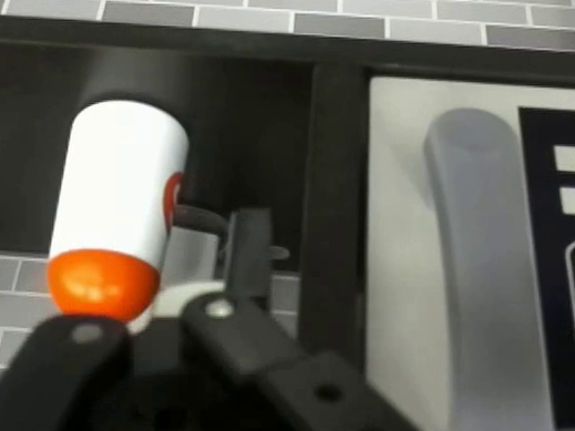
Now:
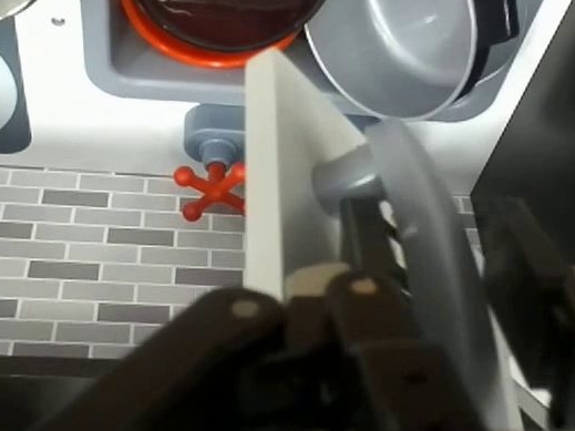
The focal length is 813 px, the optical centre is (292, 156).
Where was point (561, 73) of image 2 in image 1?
out of view
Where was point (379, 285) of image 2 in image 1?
on the gripper
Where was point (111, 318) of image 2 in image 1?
hidden
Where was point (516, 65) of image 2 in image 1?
out of view
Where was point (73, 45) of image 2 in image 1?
out of view
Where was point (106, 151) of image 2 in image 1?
out of view
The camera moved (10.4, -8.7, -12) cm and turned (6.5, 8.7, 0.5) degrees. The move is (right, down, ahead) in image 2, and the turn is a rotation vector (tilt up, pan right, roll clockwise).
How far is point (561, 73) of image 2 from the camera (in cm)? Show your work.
Match in image 1: out of view, so can't triangulate
Estimated depth ~ 46.7 cm
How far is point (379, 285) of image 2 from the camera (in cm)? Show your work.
Match in image 1: it moves with the camera, so can't triangulate
Estimated depth ~ 12.8 cm
